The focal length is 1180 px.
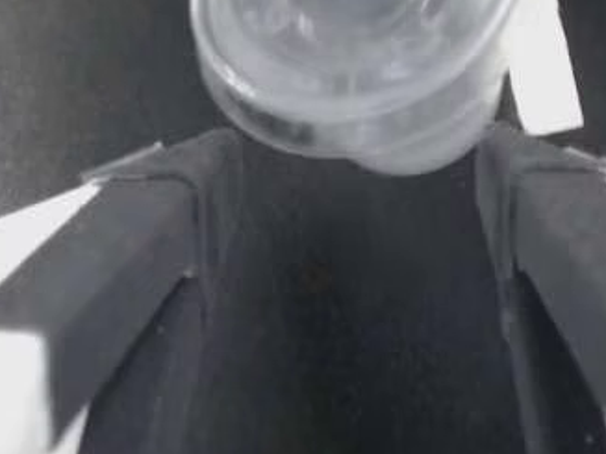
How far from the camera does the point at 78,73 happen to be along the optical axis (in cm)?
19.3

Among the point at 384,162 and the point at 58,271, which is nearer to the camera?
the point at 58,271

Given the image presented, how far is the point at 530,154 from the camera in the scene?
11.0 centimetres

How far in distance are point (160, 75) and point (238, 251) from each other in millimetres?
32

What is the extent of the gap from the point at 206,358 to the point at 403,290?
0.101ft

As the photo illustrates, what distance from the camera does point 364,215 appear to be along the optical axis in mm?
174

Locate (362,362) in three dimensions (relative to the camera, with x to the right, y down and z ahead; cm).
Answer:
(0.8, 1.9, 17.0)

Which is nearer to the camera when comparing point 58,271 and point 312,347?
point 58,271

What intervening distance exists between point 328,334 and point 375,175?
0.024 metres

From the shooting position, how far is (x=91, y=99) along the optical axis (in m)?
0.191

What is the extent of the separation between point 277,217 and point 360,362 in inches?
1.00

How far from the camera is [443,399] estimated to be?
0.542ft

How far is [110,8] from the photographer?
194 millimetres

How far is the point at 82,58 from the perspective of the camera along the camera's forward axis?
19.3 cm

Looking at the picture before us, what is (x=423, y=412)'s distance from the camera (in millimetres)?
166

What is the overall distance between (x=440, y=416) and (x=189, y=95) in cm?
6.4

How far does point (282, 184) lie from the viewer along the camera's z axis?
7.05 inches

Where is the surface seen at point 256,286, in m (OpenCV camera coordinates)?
(-0.007, 0.009, 0.176)

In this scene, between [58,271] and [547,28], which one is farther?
[547,28]

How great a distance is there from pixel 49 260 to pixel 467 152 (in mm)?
99

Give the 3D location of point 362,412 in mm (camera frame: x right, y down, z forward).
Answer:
(8, 26, 168)
